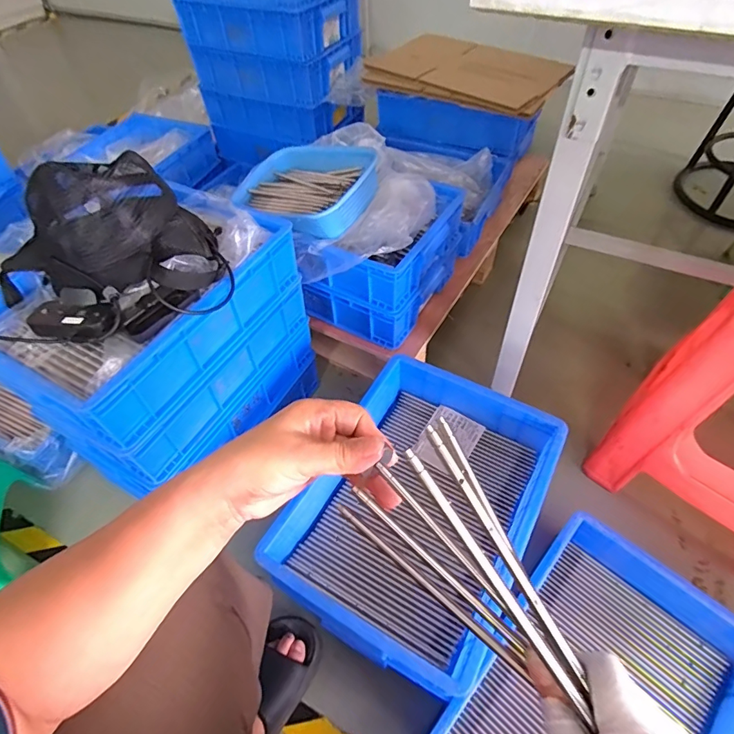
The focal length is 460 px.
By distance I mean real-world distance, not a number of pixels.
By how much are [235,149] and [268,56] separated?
331 millimetres

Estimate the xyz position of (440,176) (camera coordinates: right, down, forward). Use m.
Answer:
(0.172, -0.443, 1.066)

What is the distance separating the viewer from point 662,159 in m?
1.44

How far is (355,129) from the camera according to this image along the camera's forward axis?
3.010 feet

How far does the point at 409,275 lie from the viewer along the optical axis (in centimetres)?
83.2

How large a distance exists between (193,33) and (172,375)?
41.67 inches

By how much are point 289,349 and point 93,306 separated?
34.6 cm

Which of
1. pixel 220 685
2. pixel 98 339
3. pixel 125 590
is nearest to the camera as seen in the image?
pixel 125 590

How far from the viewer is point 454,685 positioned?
51.8 centimetres

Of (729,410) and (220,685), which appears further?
(729,410)

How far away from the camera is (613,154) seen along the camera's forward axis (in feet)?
4.96

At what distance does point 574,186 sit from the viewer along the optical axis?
544 mm

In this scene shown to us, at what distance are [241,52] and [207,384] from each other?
0.96m

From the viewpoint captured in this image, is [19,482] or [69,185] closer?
[69,185]

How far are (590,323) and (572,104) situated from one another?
71.0 cm

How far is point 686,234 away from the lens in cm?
130.7

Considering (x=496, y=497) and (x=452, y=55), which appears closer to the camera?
(x=496, y=497)

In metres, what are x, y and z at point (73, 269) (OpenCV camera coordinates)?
(-0.373, -0.124, 0.583)

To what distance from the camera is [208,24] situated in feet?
3.80

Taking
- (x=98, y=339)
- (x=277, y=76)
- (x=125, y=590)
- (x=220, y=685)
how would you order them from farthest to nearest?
(x=277, y=76)
(x=98, y=339)
(x=220, y=685)
(x=125, y=590)

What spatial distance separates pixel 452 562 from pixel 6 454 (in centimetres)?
84.5

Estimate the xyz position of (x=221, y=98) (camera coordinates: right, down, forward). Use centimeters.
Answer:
(-41.5, -76.7, 131.0)

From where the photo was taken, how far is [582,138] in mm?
500
